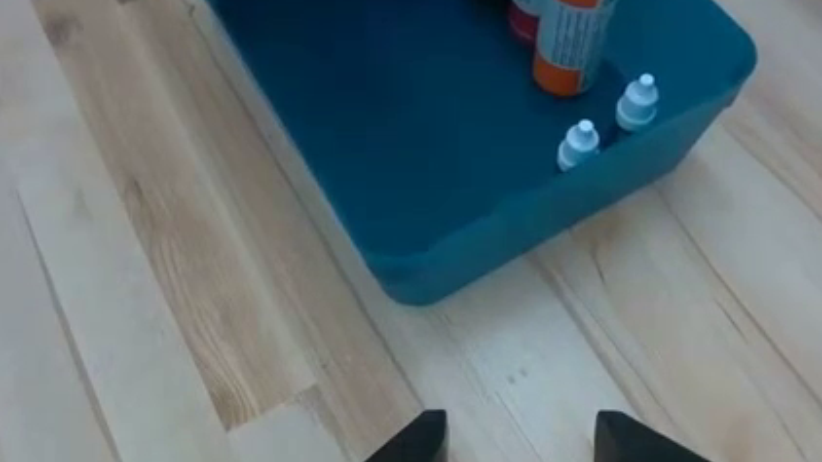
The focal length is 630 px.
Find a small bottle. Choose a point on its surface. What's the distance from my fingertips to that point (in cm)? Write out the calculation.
Where the fingertips would meet: at (522, 432), depth ≈ 10.9 cm
Small bottle: at (573, 18), depth ≈ 28.4 cm
Forward = object depth - fingertip depth = 28.4 - 10.9 = 17.5 cm
Right of the fingertips ≈ 4.0 cm
Down from the fingertips ≈ -15.7 cm
Distance = sqrt(forward^2 + right^2 + down^2) = sqrt(17.5^2 + 4.0^2 + (-15.7)^2) = 23.8 cm
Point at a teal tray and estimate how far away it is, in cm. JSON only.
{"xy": [388, 61], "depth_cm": 34.4}
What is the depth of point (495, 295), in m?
0.29
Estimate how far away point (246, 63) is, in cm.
33.9
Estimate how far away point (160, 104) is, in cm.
33.6
